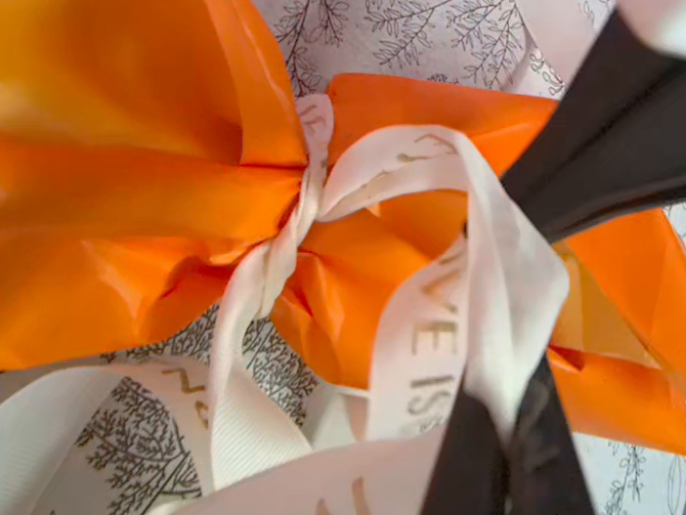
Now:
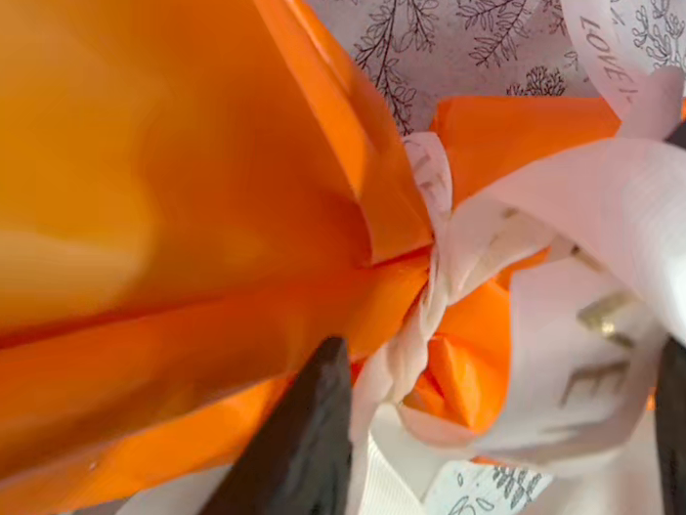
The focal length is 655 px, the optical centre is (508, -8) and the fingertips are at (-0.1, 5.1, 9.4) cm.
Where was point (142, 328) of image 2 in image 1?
[13, 152]
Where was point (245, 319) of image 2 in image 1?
[117, 176]
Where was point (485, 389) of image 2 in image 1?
[350, 313]
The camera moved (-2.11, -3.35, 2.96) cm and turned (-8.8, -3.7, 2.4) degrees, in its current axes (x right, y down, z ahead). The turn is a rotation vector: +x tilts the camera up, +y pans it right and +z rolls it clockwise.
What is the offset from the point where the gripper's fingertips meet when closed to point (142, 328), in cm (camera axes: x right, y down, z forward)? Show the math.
In image 1: (13, 152)
Lens distortion: small
Corrected for the turn = (13, 152) rotated by (8.8, 3.7, -2.4) degrees = (93, 62)
Shift in y = 62 − 328 = -266 px
Pixels from centre = 62 − (-8) = 70 px
Depth = (focal length × move down − pixels from centre × move ahead) / shift = (655 × (-3.35) − 70 × 2.96) / (-266) = (-2194.25 − 207.2) / (-266) = -2401.45 / (-266) = 9.0 cm
Right of the camera ≈ -5.0 cm
Down from the camera ≈ 4.3 cm
Offset = (right, down, depth) − fingertips = (-5.0, 4.3, 9.0) − (-0.1, 5.1, 9.4) = (-4.9, -0.8, -0.4) cm
If I closed now, would that point be between the fingertips? maybe
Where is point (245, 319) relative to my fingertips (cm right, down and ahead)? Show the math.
In image 1: (117, 176)
Lens distortion: small
Corrected for the turn = (117, 176) rotated by (8.8, 3.7, -2.4) degrees = (189, 81)
Shift in y = 81 − 319 = -238 px
Pixels from centre = 81 − (-8) = 89 px
Depth = (focal length × move down − pixels from centre × move ahead) / shift = (655 × (-3.35) − 89 × 2.96) / (-238) = (-2194.25 − 263.44) / (-238) = -2457.69 / (-238) = 10.3 cm
Right of the camera ≈ -4.1 cm
Down from the camera ≈ 4.8 cm
Offset = (right, down, depth) − fingertips = (-4.1, 4.8, 10.3) − (-0.1, 5.1, 9.4) = (-4.0, -0.3, 0.9) cm
If I closed now, would that point be between the fingertips? maybe
